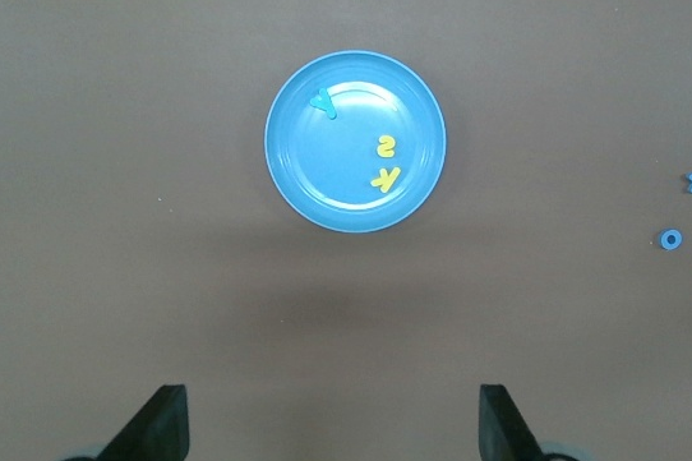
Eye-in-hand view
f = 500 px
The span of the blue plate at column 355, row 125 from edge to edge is 20cm.
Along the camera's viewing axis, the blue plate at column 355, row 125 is 55cm out.
